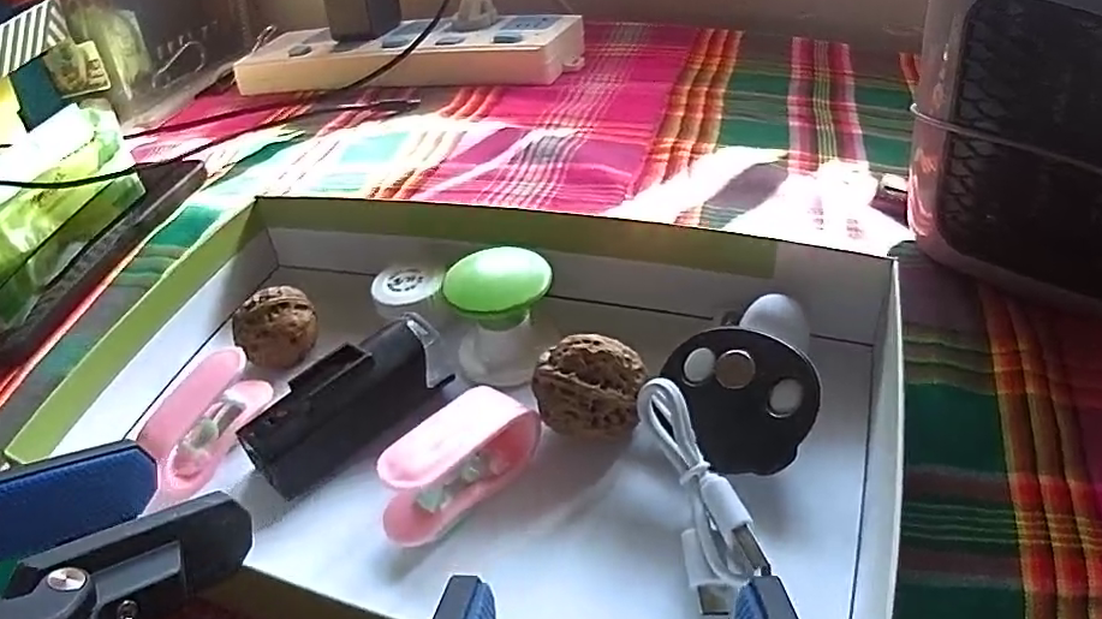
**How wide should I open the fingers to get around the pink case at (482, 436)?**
2.5 centimeters.

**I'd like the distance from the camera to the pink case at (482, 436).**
18.3 centimeters.

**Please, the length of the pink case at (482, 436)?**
4.7 centimeters.

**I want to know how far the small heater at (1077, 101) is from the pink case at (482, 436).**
21.0 centimeters.

